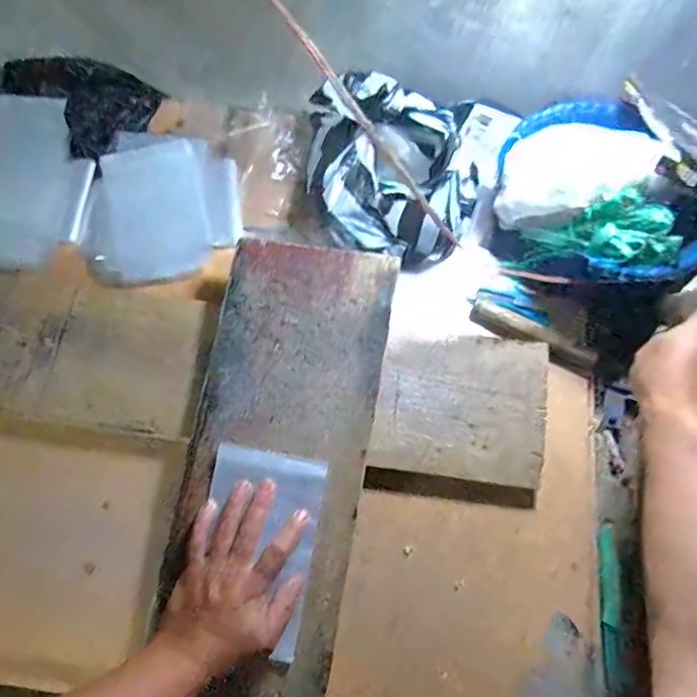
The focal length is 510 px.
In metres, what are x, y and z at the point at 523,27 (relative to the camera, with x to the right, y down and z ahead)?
(0.178, -0.328, 0.581)

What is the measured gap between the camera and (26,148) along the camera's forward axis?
0.636m

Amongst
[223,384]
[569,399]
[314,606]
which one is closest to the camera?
[314,606]

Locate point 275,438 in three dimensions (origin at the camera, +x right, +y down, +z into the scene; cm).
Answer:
(-7.4, 9.2, 50.7)

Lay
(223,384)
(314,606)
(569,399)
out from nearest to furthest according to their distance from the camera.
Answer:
1. (314,606)
2. (223,384)
3. (569,399)

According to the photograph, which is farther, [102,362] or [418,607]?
[102,362]

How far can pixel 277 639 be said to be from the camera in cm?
43.3

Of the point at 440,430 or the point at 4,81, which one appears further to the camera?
the point at 4,81

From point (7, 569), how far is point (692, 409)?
25.02 inches

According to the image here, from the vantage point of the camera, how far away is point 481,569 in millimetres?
514

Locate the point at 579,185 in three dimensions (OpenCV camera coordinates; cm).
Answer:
(23.4, -16.3, 56.3)

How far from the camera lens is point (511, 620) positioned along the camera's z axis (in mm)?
502

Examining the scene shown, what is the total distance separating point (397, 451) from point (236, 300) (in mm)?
234

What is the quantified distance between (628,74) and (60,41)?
2.174ft

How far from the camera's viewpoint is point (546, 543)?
0.519 meters

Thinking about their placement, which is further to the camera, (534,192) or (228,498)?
(534,192)

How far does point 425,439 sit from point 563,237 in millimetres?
256

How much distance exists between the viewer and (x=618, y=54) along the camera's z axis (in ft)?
1.929

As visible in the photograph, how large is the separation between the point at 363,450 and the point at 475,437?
4.89 inches

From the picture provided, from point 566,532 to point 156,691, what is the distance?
0.414 m

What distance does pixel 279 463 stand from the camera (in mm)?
499

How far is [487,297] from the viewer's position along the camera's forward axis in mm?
624

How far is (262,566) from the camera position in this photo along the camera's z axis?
0.442 metres
